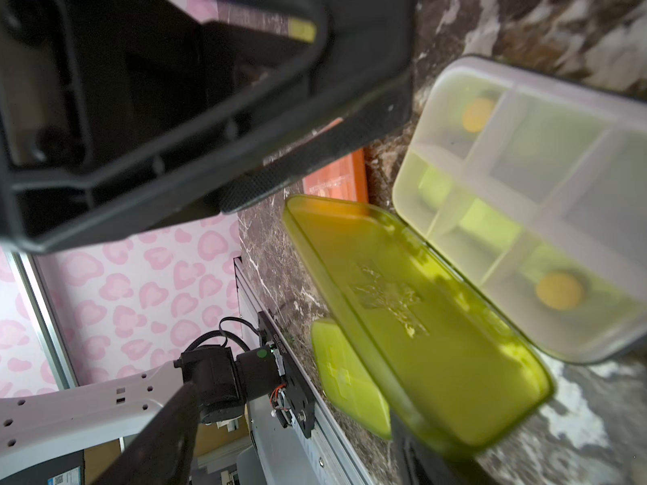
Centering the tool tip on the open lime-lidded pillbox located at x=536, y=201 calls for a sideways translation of 7.6 centimetres right.
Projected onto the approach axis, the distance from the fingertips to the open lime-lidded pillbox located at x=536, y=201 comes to 2.0 centimetres.
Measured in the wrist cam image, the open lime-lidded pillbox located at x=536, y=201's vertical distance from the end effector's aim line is 6.1 centimetres up.
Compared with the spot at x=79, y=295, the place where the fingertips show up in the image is lower.
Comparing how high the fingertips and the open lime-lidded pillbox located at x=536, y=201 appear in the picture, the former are lower.
